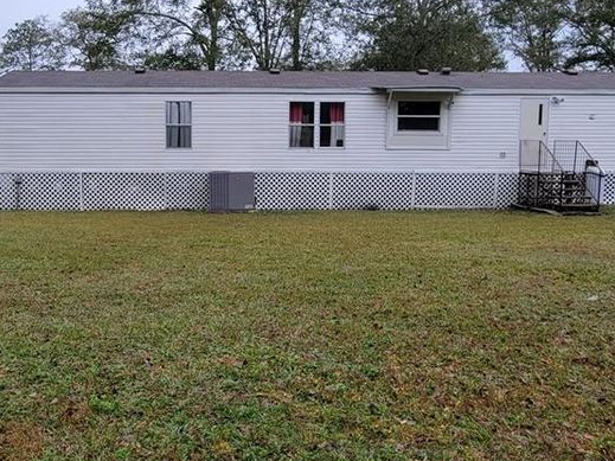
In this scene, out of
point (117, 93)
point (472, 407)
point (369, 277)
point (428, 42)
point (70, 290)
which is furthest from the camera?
point (428, 42)

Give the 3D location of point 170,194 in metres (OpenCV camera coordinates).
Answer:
(-3.41, -0.88, 13.29)

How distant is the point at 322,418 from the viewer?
306cm

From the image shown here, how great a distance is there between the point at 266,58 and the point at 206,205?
16672 millimetres

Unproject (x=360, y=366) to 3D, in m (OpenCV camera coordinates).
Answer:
(0.33, 0.90, 3.78)

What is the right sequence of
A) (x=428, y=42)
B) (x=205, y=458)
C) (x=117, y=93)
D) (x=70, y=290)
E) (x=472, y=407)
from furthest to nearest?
(x=428, y=42), (x=117, y=93), (x=70, y=290), (x=472, y=407), (x=205, y=458)

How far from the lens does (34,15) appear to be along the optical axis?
37998 millimetres

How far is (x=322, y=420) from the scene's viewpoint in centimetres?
305

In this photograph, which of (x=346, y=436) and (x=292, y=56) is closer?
(x=346, y=436)

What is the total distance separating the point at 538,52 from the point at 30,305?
1249 inches

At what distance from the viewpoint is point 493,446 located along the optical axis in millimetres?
2928

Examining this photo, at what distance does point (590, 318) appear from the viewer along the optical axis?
197 inches

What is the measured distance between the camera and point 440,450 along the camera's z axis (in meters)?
2.85

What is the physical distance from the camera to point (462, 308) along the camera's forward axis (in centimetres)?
516

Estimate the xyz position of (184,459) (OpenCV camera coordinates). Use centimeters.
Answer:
(-59, 109, 260)

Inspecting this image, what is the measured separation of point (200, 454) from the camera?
2.65 meters

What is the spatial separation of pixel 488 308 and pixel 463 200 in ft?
32.8

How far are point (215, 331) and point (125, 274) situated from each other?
2.28 meters

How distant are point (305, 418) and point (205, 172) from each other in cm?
1094

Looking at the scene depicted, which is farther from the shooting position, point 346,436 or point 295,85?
point 295,85

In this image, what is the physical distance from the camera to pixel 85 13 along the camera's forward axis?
26.1 meters

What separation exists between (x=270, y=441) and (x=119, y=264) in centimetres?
442

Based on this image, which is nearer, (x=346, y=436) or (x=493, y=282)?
(x=346, y=436)
